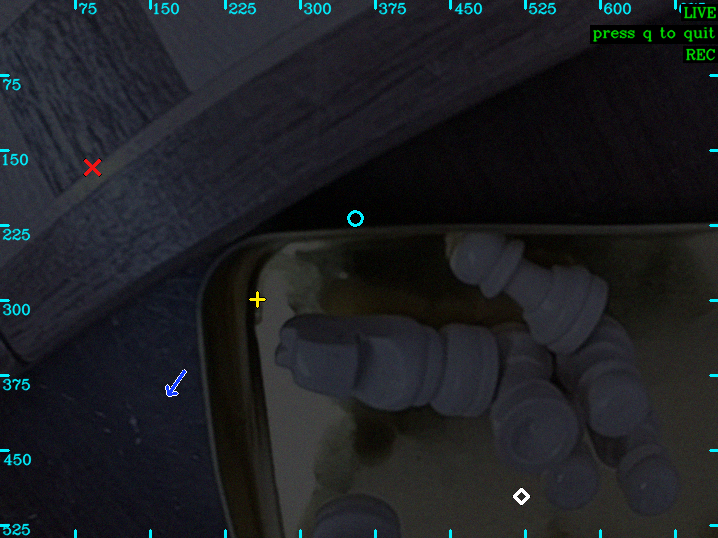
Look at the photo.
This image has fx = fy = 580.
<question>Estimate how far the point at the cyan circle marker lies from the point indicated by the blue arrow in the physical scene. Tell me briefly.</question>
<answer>Just about 5.7 centimetres.</answer>
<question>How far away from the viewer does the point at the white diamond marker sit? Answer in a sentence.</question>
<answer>I'd say 11.9 centimetres.</answer>
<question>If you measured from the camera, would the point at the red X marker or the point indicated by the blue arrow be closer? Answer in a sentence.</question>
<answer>It looks like the point at the red X marker is nearer.</answer>
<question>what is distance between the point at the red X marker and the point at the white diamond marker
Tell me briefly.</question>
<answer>Best guess: 10.9 centimetres.</answer>
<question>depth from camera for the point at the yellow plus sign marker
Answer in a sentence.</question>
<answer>It's roughly 11.2 centimetres from the lens.</answer>
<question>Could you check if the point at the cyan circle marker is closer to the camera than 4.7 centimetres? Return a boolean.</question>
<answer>False</answer>
